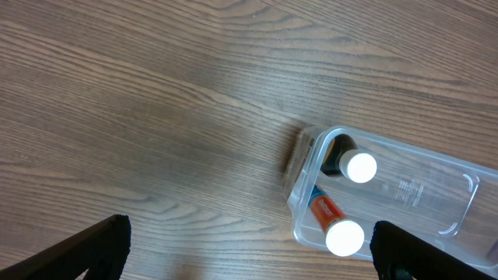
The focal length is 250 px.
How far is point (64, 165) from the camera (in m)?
0.324
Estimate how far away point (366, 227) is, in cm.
38.4
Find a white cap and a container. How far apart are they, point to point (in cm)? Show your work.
White cap: at (345, 236), depth ≈ 22.3 cm
Container: at (429, 193), depth ≈ 38.5 cm
Difference across the image ≈ 19.2 cm
Depth difference = 38.5 − 22.3 = 16.2 cm
Total distance = √(difference across the image² + depth difference²) = √(19.2² + 16.2²) = 25.1 cm
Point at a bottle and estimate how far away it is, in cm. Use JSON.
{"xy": [348, 162], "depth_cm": 24.2}
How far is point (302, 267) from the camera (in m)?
0.385
